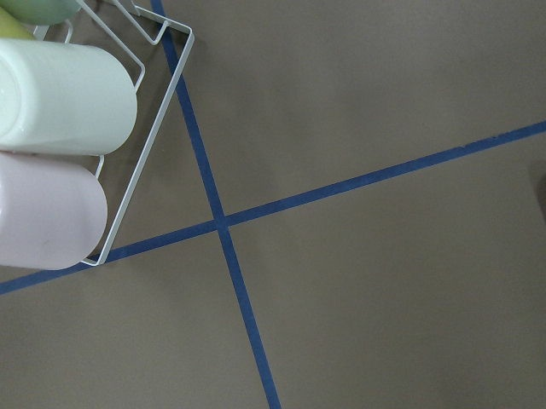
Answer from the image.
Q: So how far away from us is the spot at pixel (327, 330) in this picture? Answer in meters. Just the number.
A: 0.36
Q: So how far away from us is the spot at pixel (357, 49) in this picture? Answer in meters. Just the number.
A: 0.37
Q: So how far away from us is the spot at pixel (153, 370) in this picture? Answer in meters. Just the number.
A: 0.35
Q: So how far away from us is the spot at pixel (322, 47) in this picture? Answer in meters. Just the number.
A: 0.37
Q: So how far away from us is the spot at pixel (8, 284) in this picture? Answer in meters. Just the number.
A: 0.35
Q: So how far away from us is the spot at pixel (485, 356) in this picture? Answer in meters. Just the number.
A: 0.36
